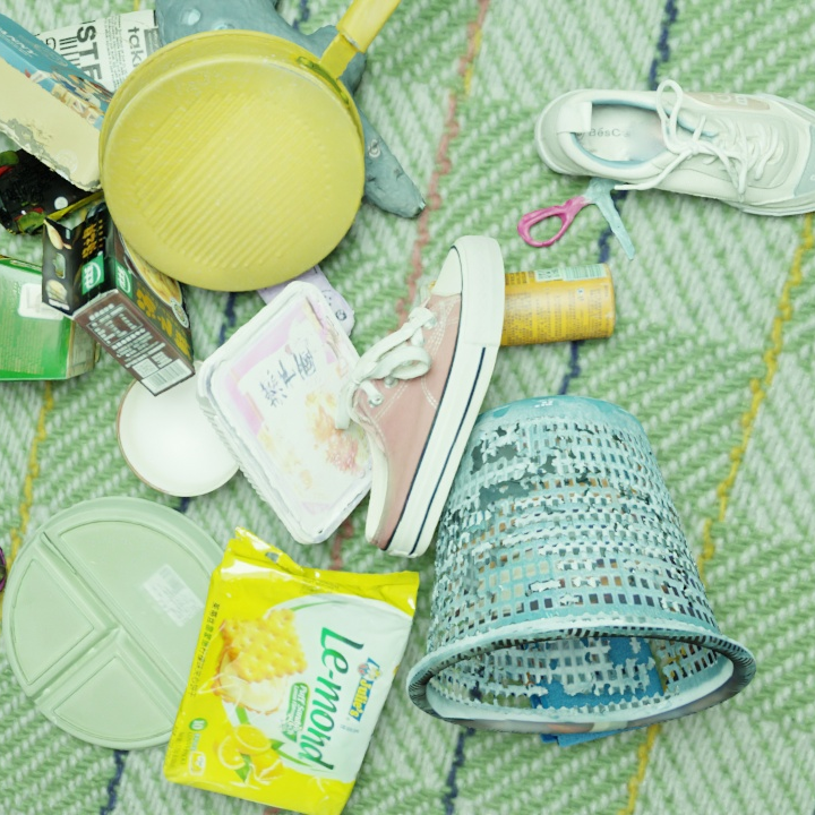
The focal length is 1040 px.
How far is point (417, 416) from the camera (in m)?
0.70
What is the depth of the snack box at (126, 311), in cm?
80.3
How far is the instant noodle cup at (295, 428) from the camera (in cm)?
81.4
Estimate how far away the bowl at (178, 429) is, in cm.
86.8
